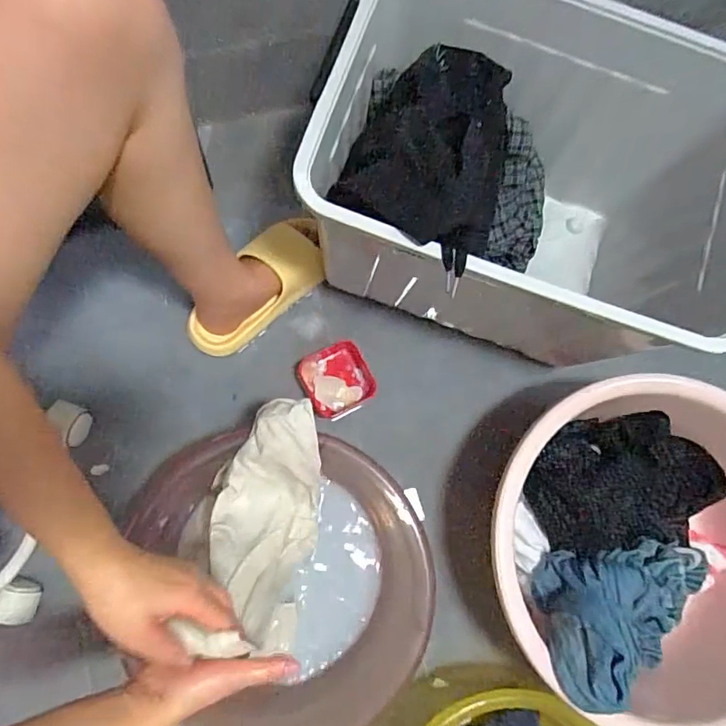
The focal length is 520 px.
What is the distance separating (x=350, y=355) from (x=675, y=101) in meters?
0.480

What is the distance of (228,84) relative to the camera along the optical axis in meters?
0.758

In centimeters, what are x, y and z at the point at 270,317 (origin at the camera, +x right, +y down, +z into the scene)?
(-12.9, -6.2, 71.9)

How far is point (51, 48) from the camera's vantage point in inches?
12.90

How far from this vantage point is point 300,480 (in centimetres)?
59.1

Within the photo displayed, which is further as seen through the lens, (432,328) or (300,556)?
(432,328)

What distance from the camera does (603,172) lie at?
72.6 centimetres

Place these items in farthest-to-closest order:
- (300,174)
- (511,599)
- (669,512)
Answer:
(669,512), (511,599), (300,174)

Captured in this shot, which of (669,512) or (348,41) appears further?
(669,512)

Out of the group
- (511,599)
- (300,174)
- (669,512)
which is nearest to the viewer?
(300,174)

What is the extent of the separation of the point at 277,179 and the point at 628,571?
0.706m

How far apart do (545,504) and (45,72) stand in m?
0.666

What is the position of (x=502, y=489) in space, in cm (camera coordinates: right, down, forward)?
(16.1, 14.7, 61.1)

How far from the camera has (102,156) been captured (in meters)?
0.386

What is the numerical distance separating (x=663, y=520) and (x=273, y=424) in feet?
1.576

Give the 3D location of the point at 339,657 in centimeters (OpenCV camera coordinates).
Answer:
(-2.9, 35.9, 62.3)

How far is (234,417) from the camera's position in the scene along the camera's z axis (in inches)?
28.33

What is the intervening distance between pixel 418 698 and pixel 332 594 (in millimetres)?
178

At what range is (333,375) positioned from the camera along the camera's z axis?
74.0 centimetres

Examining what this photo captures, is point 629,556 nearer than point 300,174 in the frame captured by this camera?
No

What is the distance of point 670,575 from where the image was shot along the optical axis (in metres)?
0.607

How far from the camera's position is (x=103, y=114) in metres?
0.364

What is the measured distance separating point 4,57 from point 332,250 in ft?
1.393
